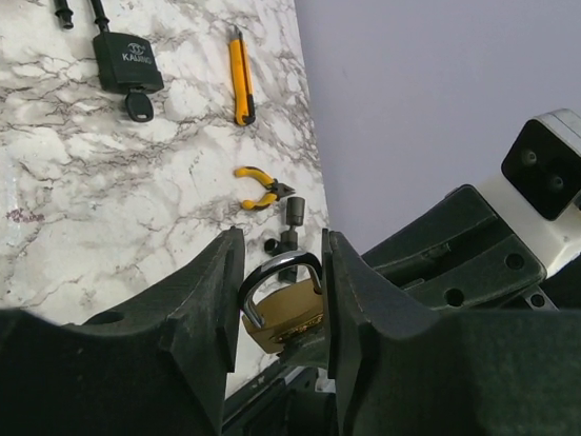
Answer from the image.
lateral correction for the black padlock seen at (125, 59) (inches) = left by 5.8
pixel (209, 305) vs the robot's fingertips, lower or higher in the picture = lower
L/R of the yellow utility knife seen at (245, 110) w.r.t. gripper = left
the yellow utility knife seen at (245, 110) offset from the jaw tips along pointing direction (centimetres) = 35.7
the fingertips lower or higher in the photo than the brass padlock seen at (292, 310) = higher
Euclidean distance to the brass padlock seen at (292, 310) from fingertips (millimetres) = 27
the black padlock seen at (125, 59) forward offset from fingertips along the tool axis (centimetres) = 23.8
